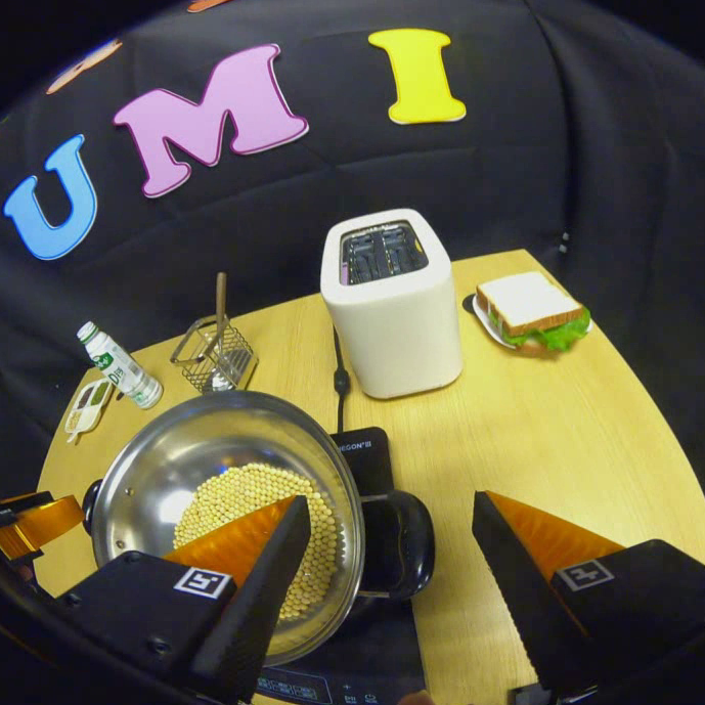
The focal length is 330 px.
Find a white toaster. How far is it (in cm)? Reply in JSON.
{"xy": [392, 302], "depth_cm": 27.9}
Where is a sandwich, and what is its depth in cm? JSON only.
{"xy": [531, 312], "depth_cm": 36.3}
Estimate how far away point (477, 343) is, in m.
0.419
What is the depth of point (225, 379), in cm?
43.3
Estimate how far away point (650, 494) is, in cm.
21.5
